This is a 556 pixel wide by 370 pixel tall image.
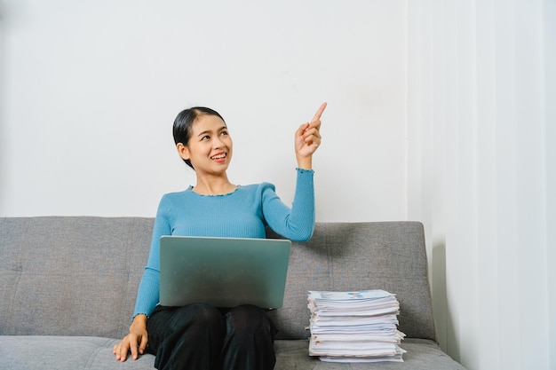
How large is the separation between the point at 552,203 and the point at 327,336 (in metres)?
0.66

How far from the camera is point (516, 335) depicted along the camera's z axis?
1.41 metres

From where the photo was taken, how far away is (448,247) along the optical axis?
179 cm

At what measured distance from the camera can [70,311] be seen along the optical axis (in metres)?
1.72

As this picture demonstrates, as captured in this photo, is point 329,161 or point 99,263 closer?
point 99,263

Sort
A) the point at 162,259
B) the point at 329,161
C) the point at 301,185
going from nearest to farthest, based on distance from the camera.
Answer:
1. the point at 162,259
2. the point at 301,185
3. the point at 329,161

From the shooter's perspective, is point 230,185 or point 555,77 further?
point 230,185

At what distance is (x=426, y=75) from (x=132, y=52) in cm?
124

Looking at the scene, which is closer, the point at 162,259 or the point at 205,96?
the point at 162,259

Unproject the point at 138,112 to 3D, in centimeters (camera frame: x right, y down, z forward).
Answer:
(-60, -31, 228)

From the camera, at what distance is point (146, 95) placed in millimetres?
2287

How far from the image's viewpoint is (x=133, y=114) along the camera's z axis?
7.48 feet

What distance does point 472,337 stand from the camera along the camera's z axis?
162 cm

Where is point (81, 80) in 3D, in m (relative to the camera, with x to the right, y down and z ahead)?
(-0.85, -0.45, 2.30)

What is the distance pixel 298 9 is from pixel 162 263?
1449 mm

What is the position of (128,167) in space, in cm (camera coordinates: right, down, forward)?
(-64, -8, 227)

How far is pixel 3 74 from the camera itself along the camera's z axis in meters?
2.31

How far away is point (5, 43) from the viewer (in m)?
2.32

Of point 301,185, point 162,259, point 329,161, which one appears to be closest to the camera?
point 162,259

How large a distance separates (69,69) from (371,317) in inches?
65.9

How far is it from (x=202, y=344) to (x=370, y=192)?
4.05ft

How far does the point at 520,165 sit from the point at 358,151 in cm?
91

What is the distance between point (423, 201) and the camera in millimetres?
2061
